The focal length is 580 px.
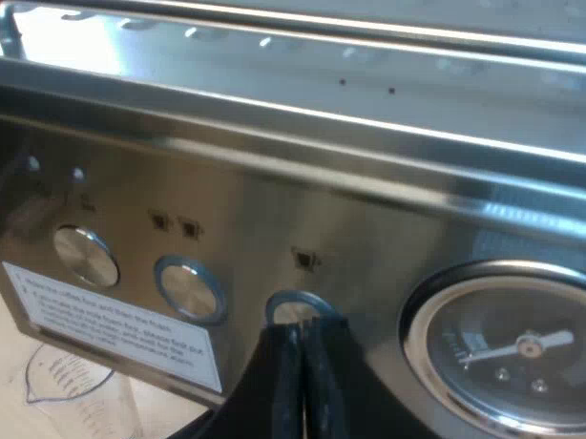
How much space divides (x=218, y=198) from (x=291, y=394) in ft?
0.135

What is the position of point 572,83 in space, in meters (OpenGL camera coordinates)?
(0.046, 0.022, -0.096)

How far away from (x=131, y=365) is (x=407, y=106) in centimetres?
11.6

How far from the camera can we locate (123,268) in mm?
142

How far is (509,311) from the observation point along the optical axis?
10.1 cm

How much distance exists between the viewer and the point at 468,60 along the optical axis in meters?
0.105

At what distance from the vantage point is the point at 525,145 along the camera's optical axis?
0.279ft

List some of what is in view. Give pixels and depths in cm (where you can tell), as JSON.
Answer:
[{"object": "pressure gauge", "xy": [510, 359], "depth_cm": 10.9}, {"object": "measuring glass", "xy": [74, 393]}, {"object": "white label", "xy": [108, 327], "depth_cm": 16.2}, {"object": "round button", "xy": [291, 305], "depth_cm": 12.3}]

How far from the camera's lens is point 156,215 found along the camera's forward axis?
12.5cm

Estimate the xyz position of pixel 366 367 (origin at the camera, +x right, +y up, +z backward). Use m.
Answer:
(0.012, -0.024, -0.092)

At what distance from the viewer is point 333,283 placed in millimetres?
113

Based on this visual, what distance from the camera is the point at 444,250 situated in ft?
0.320

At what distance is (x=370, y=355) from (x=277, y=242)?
0.031 metres

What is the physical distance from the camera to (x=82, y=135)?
12.0cm

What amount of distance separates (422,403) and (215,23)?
9.1cm

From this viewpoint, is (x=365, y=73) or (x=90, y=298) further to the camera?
(x=90, y=298)

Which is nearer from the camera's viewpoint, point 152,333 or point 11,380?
point 152,333

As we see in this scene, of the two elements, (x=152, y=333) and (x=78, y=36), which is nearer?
(x=78, y=36)
